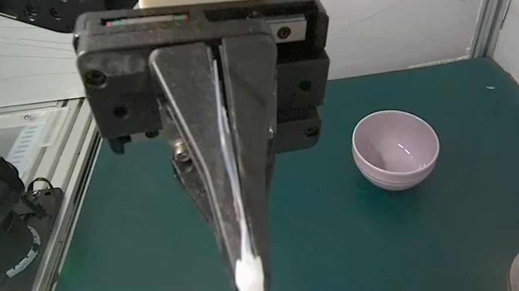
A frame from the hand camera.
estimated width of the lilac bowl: 0.12 metres.
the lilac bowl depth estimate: 0.61 metres.
